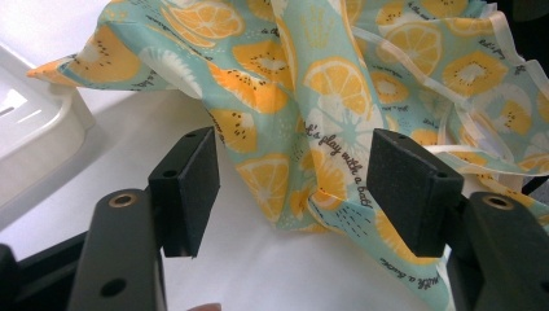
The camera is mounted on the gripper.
How much extra distance from the camera does the surface at (477,44) have compared with the surface at (36,244)? (Unit: millimetres) A rough figure will do. Answer in JSON. -> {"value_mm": 62}
Say the depth of the white tray at (40,130). (Unit: millimetres) A rough figure will do. Answer in JSON. -> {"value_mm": 166}
How far back from the lens is the cloth at (324,117)? (Unit: millimetres) A rough figure will do. Answer in JSON. -> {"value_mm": 149}
Tell me: the surface at (267,192) or the surface at (493,91), which is nearer the camera? Answer in JSON. -> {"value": "surface at (267,192)"}
Depth to the surface at (387,65), please. (Unit: millimetres) A rough figure will do. Answer in JSON. -> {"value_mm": 258}
Say the depth of the surface at (382,27). (Unit: millimetres) A rough figure will do. Answer in JSON. -> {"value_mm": 242}
If I drew a straight line from the white tray at (40,130) to the cloth at (324,117), how long would it be? (Unit: millimetres) A rough figure will do. Answer in JSON. -> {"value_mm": 167}
